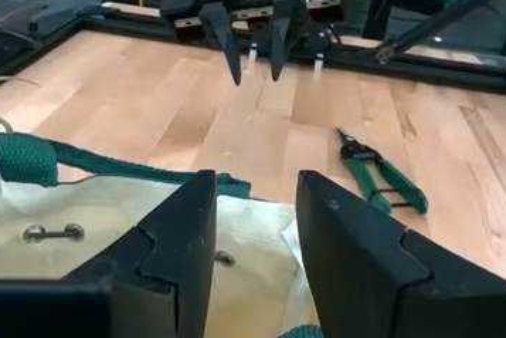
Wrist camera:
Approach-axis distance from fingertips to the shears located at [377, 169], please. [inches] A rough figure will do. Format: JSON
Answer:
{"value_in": 14}
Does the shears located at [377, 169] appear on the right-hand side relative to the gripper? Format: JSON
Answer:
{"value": true}
